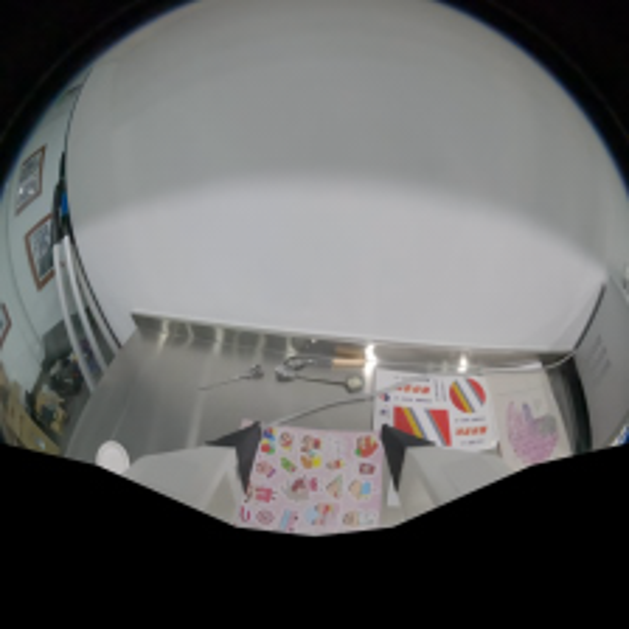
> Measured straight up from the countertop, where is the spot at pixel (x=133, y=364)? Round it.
approximately 0 inches
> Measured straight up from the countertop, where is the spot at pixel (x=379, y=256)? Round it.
approximately 8 inches
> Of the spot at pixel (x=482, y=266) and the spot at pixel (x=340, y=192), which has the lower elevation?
the spot at pixel (x=482, y=266)
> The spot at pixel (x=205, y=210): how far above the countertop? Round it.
approximately 10 inches
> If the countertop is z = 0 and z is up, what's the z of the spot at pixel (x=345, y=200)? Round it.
approximately 11 inches
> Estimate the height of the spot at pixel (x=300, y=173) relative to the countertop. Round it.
approximately 12 inches
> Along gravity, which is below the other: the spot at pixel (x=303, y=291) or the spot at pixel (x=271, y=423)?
the spot at pixel (x=271, y=423)
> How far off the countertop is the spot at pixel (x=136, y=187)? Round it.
approximately 13 inches
